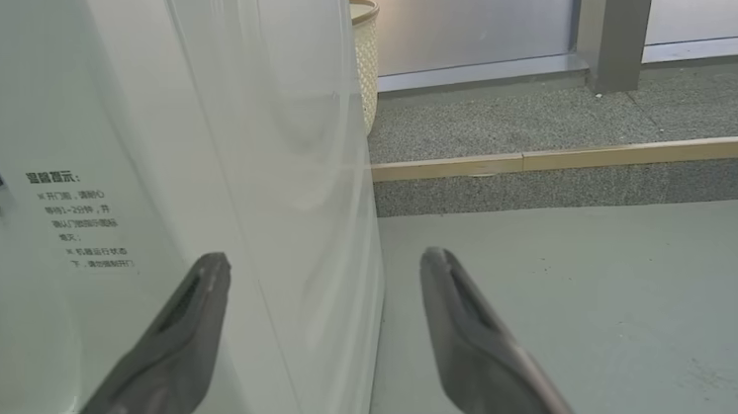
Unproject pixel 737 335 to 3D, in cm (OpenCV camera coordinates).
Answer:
(50.1, 17.6, 70.1)

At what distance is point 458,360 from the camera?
0.283 ft

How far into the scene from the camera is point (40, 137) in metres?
0.17

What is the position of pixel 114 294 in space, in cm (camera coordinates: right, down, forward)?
(-11.7, 4.1, 21.4)

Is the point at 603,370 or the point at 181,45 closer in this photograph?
the point at 181,45

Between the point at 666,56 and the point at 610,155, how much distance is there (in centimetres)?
36.0

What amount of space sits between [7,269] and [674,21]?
1.31 metres

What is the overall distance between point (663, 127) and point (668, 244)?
23.0 cm

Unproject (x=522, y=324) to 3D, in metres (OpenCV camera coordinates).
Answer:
(0.227, 0.176, 0.757)

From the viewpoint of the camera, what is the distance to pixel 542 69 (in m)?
1.14

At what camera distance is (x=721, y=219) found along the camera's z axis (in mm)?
907

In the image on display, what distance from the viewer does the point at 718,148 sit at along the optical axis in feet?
2.94

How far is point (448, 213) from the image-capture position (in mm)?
1016

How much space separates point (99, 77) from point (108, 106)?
0.01 metres

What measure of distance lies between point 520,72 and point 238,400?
1.06 metres

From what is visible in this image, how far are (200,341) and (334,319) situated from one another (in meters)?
0.40

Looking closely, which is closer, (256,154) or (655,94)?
(256,154)

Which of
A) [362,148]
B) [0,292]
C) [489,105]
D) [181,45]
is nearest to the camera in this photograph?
[181,45]

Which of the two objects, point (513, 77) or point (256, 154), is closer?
point (256, 154)

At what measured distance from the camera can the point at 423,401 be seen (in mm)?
664

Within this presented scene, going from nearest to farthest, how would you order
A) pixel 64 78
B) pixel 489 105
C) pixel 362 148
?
pixel 64 78 → pixel 362 148 → pixel 489 105

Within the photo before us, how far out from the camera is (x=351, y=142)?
569 millimetres

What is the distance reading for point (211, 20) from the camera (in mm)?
223
